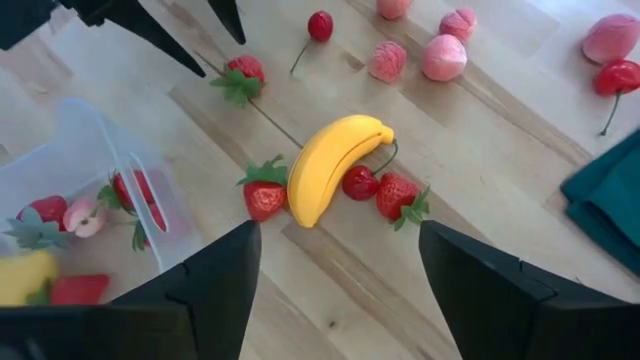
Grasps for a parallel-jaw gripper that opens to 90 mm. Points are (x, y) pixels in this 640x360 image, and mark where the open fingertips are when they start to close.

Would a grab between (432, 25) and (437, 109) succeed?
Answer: Yes

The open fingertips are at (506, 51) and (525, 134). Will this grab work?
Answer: No

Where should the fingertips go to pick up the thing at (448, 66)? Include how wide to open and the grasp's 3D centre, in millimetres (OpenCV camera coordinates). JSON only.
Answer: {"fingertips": [[434, 109], [444, 24]], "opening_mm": 74, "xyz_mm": [95, -90, 257]}

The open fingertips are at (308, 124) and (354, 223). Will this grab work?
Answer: Yes

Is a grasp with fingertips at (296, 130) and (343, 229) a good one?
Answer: Yes

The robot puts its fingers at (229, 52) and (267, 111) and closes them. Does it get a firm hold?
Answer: Yes

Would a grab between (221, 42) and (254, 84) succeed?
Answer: No

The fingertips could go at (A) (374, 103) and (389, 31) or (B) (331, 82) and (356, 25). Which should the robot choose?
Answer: A

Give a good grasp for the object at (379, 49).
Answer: [[382, 104], [389, 32]]

